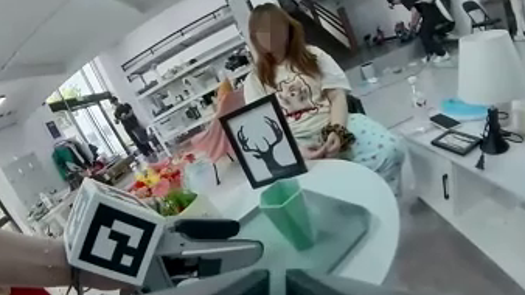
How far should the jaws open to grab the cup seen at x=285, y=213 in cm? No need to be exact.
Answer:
around 5 cm
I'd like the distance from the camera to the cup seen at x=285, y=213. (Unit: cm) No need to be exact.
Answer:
around 30 cm
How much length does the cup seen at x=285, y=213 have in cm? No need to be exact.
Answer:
around 10 cm
